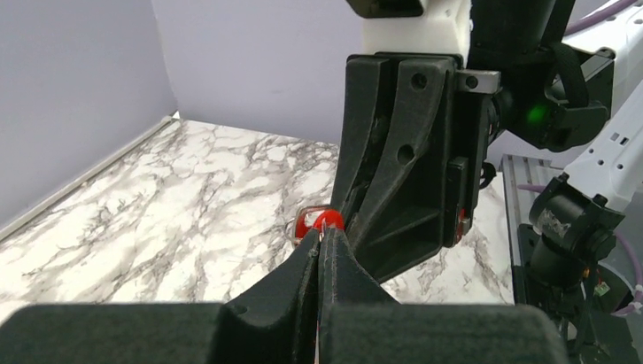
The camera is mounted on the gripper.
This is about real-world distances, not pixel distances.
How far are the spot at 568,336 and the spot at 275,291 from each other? about 47.3 centimeters
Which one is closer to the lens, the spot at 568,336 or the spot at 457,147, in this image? the spot at 457,147
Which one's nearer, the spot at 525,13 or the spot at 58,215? the spot at 525,13
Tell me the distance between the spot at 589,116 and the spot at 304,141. about 59.6 centimeters
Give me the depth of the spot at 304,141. about 80.9 centimeters
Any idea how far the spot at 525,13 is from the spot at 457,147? about 8.9 centimeters
